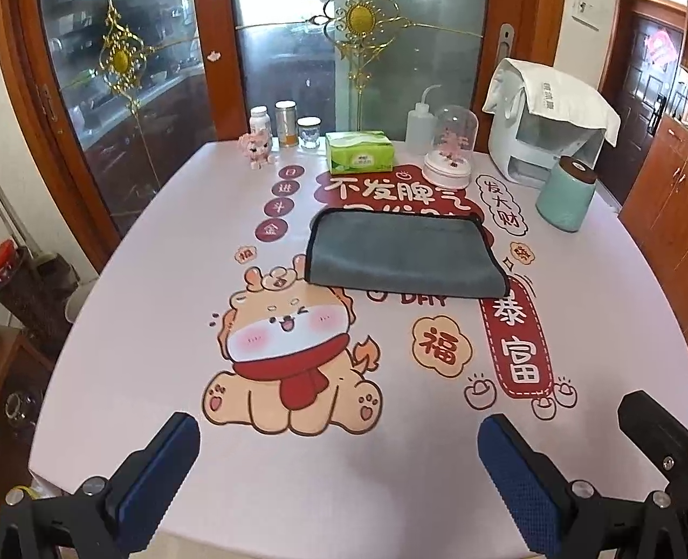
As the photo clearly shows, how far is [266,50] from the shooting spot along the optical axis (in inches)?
26.78

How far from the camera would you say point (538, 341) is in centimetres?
41.0

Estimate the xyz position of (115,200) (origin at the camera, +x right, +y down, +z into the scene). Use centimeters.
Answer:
(-89.3, -34.6, 106.6)

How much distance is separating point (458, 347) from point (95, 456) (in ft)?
1.611

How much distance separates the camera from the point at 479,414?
0.341m

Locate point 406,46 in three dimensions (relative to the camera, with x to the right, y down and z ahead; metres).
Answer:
(0.155, -0.585, 0.667)

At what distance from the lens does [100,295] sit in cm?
46.1

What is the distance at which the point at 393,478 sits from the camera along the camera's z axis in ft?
0.964

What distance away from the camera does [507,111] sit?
590mm

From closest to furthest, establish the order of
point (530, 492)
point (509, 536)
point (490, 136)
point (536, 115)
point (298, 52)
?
point (530, 492) → point (509, 536) → point (536, 115) → point (298, 52) → point (490, 136)

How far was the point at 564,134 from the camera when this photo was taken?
1.942 ft

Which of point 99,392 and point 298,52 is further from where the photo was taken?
point 298,52

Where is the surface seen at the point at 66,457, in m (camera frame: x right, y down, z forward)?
(-0.368, 0.219, 0.273)

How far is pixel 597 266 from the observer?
528mm

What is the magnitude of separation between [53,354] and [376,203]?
151.3 cm

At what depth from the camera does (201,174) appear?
0.708 m

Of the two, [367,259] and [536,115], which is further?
[536,115]

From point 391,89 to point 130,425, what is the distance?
35.47 inches

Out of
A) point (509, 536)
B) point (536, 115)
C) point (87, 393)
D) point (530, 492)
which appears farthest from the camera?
point (536, 115)

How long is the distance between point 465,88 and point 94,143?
122.0 cm

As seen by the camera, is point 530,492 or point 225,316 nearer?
point 530,492

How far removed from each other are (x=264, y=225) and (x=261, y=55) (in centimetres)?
50.5

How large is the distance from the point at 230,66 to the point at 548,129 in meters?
0.776
